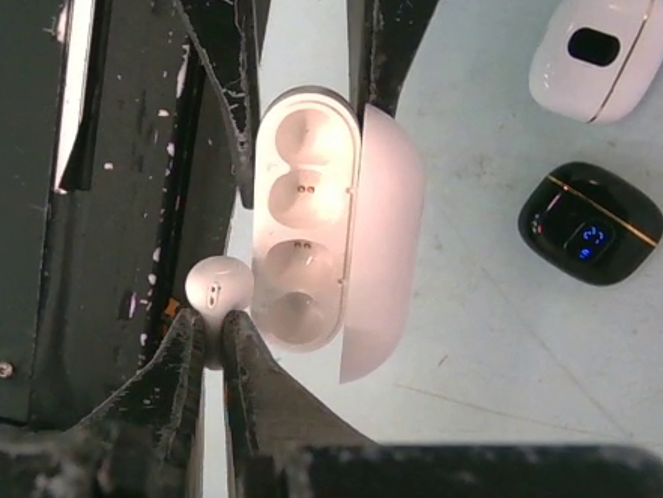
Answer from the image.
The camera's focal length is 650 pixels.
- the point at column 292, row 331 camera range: 6.5 inches
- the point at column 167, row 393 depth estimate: 3.6 inches
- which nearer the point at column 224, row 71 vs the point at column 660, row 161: The point at column 224, row 71
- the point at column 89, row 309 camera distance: 12.8 inches
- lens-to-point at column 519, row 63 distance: 11.7 inches
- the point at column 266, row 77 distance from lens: 11.9 inches
